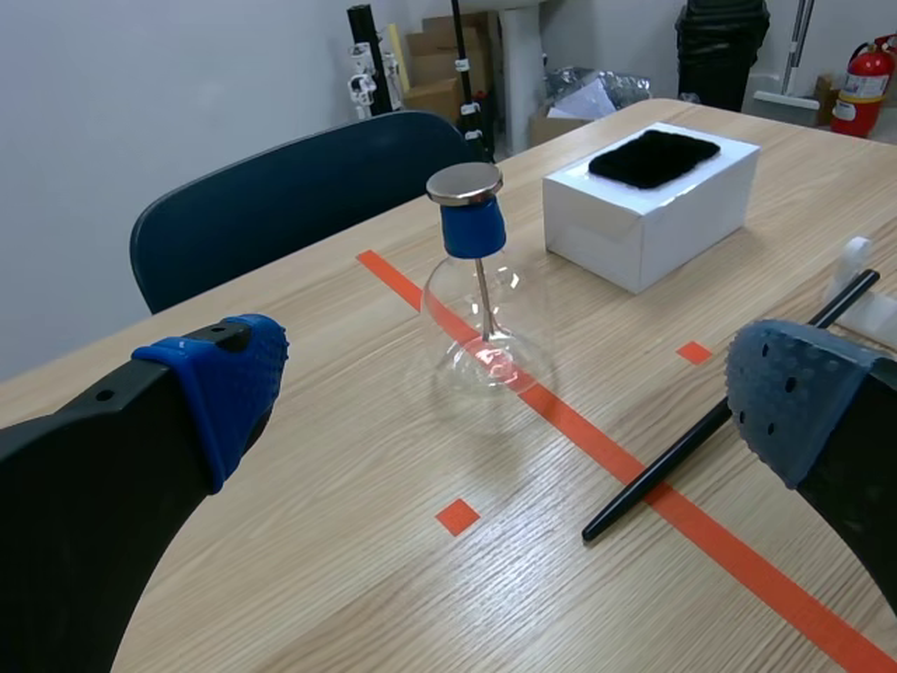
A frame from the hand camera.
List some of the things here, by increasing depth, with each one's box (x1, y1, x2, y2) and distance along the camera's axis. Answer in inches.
1. clear glass flask: [420, 163, 552, 395]; 14.4 in
2. white plastic part: [824, 237, 897, 349]; 15.4 in
3. white box: [542, 123, 760, 293]; 17.6 in
4. dark blue chair: [130, 111, 474, 313]; 24.5 in
5. white plastic part: [348, 74, 377, 121]; 69.1 in
6. black rod: [348, 4, 392, 116]; 72.7 in
7. red fire extinguisher: [831, 35, 897, 137]; 75.5 in
8. black trash bin: [677, 0, 769, 111]; 80.6 in
9. cardboard box: [813, 74, 840, 126]; 84.0 in
10. cardboard box: [404, 77, 463, 123]; 85.7 in
11. cardboard box: [422, 11, 495, 77]; 87.9 in
12. cardboard box: [406, 28, 492, 94]; 88.5 in
13. cardboard box: [530, 107, 590, 147]; 88.5 in

